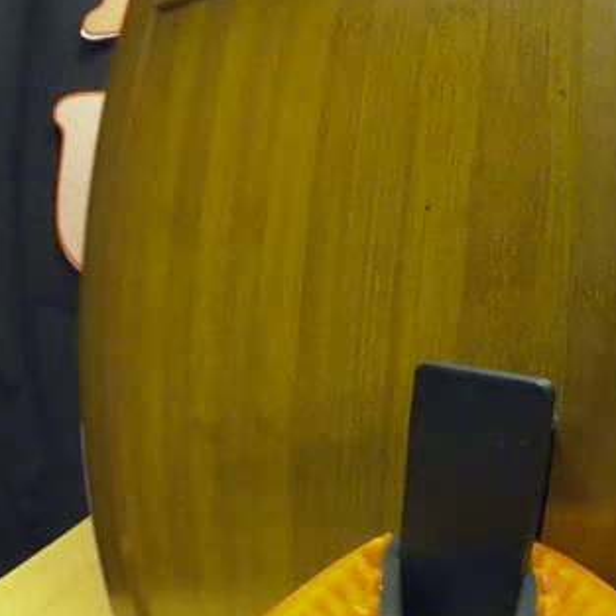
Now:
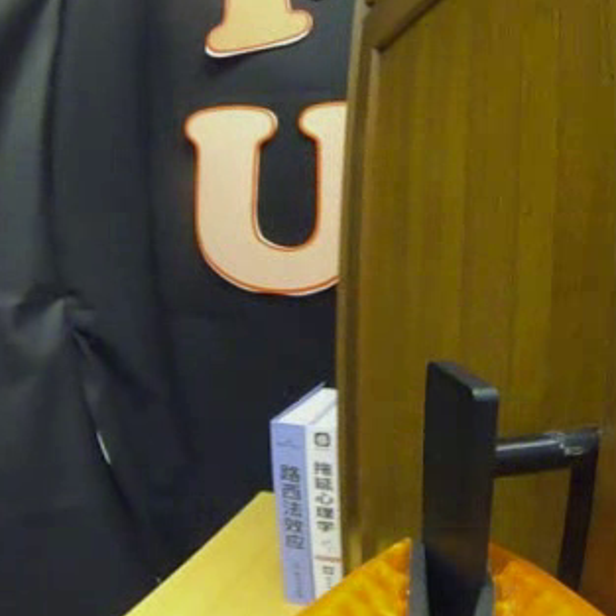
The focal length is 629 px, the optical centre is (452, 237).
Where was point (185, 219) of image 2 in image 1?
[48, 207]
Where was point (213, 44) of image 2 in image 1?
[88, 26]
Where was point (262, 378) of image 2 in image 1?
hidden
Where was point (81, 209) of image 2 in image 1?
out of view
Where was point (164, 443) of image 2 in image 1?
[22, 442]
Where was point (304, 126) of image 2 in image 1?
hidden
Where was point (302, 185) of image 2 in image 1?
hidden
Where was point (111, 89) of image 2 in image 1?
out of view
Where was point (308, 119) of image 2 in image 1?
hidden
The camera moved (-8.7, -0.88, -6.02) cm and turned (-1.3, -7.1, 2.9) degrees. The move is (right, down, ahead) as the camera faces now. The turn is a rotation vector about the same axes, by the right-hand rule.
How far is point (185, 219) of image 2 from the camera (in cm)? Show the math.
In image 1: (48, 207)
Lens distortion: too large to triangulate
Estimated depth ≈ 97.4 cm
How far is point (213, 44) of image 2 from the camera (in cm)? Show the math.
In image 1: (88, 26)
Lens distortion: too large to triangulate
Estimated depth ≈ 94.6 cm
